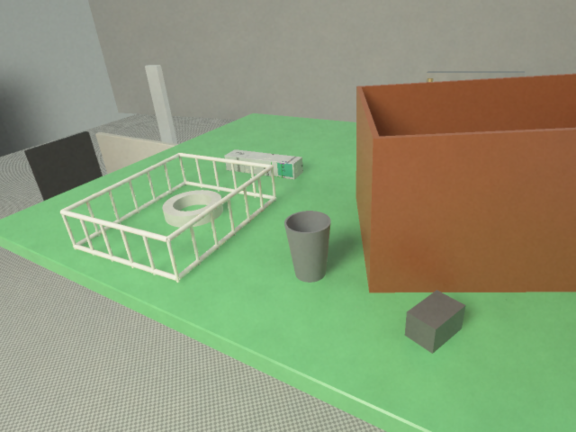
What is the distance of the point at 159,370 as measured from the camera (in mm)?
1556

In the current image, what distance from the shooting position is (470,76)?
190.0cm

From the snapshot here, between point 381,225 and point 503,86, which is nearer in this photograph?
point 381,225

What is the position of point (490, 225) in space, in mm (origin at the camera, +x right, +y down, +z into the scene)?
(248, 12, 499)

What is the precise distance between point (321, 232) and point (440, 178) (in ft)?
0.542

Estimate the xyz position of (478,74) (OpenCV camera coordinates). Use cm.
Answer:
(87.9, -65.5, 188.2)

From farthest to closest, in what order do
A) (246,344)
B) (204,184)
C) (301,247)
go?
1. (204,184)
2. (301,247)
3. (246,344)

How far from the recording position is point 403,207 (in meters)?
0.497

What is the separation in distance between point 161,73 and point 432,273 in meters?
2.302

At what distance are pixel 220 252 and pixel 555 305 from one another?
485mm

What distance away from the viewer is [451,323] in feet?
1.529

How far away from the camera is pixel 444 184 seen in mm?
478

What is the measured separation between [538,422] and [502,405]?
0.031 m

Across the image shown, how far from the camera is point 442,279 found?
542mm

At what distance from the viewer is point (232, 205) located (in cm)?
83.7

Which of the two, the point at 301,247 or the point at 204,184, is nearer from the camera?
the point at 301,247

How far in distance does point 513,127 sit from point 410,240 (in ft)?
1.223

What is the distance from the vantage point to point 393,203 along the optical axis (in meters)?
0.496

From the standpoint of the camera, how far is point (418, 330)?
467 millimetres

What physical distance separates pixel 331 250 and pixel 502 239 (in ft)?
0.827

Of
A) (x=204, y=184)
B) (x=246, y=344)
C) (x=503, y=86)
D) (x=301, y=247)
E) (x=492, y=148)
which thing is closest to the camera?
(x=492, y=148)

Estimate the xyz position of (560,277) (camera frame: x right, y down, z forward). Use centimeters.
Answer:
(35.1, 8.0, 52.5)
